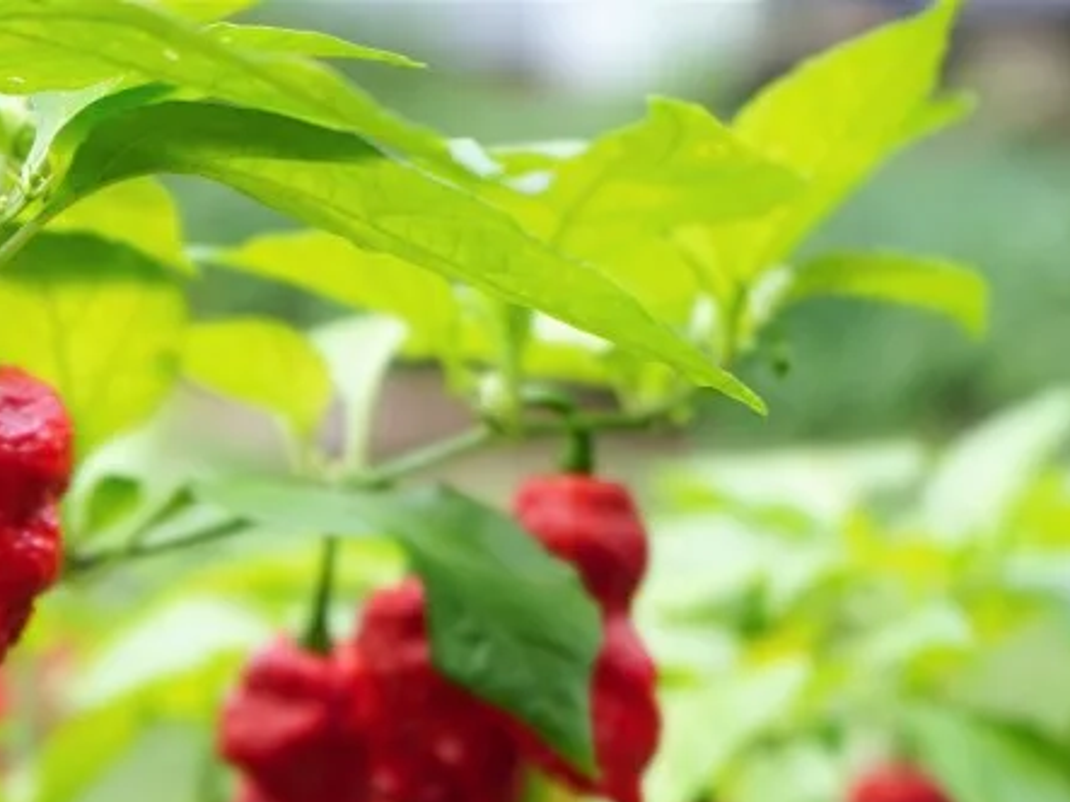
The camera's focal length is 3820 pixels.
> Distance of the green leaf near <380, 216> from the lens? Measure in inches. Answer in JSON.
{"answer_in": 19.1}
